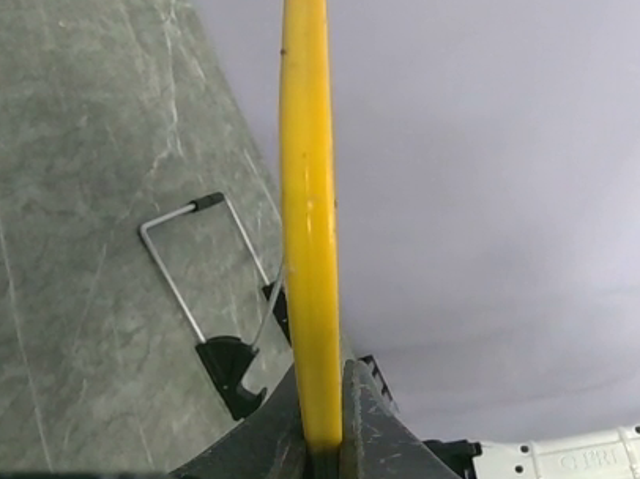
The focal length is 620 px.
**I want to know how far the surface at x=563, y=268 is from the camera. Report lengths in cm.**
Around 74.2 cm.

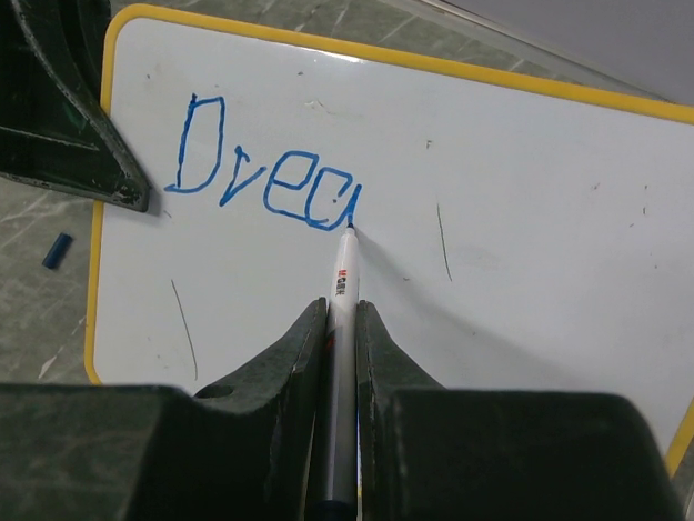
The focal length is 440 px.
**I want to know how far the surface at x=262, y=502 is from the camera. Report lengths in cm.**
Around 6.6 cm.

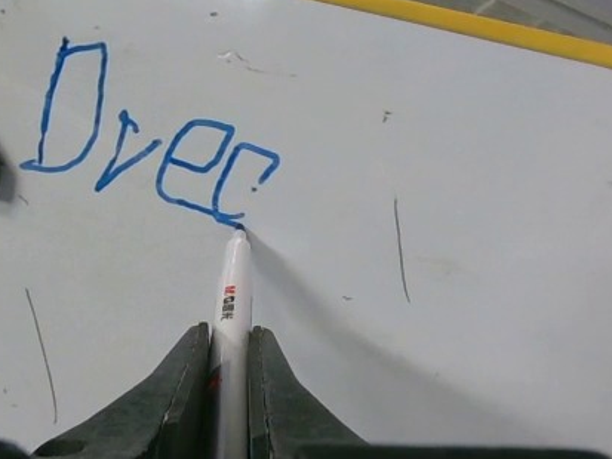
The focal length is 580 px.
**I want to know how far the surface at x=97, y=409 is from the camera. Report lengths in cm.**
Around 21.2 cm.

